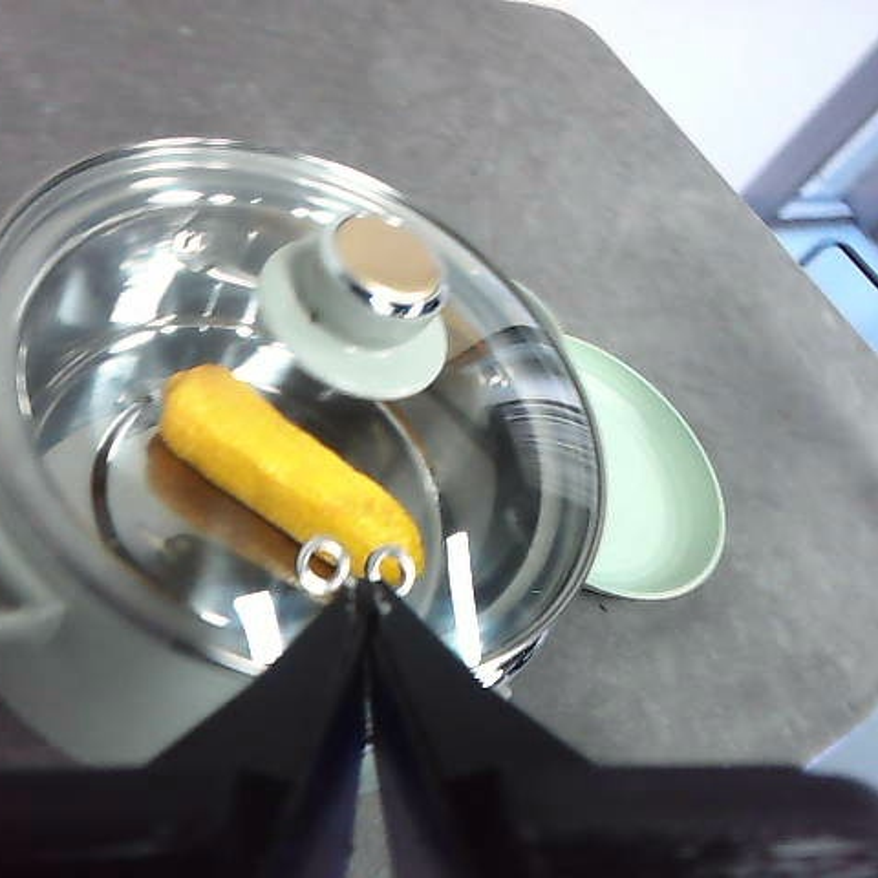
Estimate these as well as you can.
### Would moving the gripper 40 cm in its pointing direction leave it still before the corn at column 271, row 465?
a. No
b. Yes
a. No

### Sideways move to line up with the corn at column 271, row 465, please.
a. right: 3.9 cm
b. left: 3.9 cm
b. left: 3.9 cm

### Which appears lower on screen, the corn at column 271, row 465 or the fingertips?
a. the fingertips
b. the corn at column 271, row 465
a. the fingertips

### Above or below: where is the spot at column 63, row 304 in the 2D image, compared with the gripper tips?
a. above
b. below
a. above

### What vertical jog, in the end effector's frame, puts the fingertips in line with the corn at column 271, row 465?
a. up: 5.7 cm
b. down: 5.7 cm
b. down: 5.7 cm

